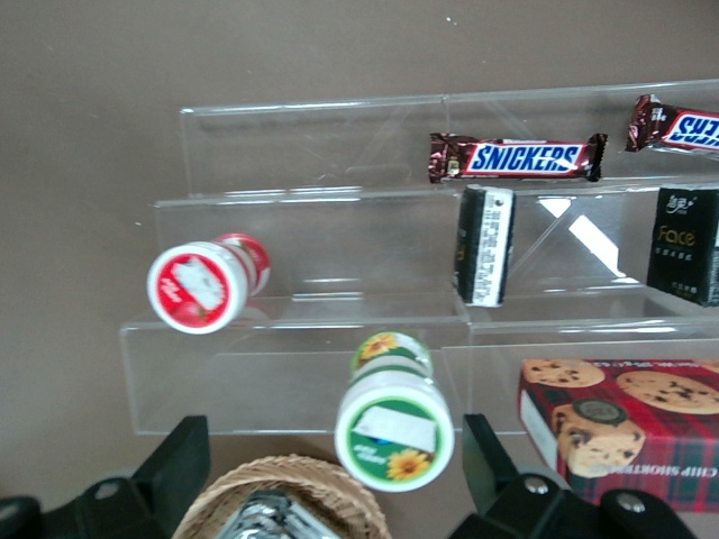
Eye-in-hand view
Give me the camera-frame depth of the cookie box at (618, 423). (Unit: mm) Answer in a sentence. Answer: That's 201 mm.
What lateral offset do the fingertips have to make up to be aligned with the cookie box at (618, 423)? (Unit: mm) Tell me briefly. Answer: 129 mm to the right.
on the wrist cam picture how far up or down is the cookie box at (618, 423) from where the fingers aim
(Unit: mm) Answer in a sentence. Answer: I'd say 25 mm down.
